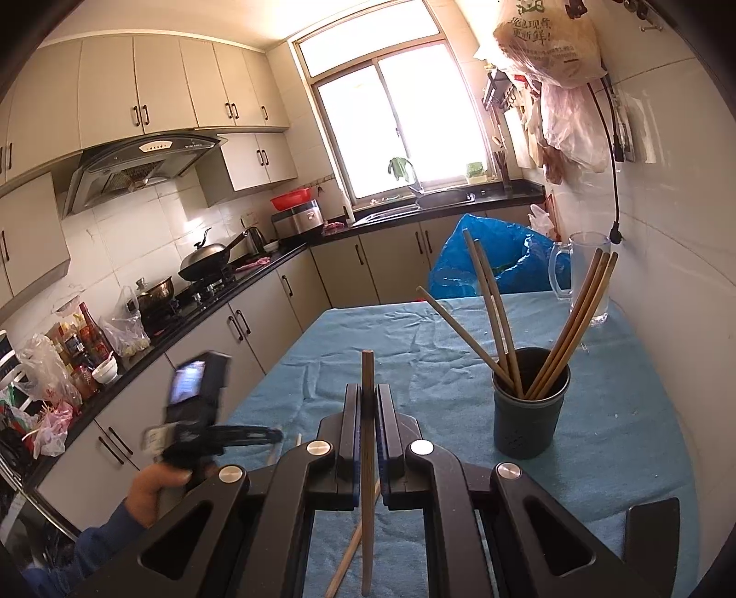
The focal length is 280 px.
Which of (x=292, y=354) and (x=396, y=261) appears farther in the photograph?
(x=396, y=261)

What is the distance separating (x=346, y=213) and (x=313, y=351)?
1.493 meters

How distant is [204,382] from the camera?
239mm

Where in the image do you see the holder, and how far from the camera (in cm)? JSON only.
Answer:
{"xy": [528, 414], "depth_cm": 21.2}

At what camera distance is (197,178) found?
59.68 inches

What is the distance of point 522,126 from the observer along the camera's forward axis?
1.018 meters

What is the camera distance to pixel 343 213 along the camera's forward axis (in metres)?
2.118

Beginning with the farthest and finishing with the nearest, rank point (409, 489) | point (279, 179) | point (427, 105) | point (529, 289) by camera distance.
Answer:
point (279, 179) > point (427, 105) > point (529, 289) > point (409, 489)

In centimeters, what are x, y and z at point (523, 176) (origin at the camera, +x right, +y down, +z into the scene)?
(105.4, -93.2, 146.7)

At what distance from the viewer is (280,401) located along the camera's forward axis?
1.547ft

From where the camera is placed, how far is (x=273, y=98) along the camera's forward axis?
5.440 feet

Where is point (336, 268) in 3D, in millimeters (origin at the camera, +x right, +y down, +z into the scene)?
(-165, -317, 1780)

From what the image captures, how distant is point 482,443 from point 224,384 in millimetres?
296

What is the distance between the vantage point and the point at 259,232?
1.878 m

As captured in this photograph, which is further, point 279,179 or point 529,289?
point 279,179

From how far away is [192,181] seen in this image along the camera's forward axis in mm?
1480

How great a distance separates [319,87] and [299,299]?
1769 mm

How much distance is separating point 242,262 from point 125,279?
32.17 inches
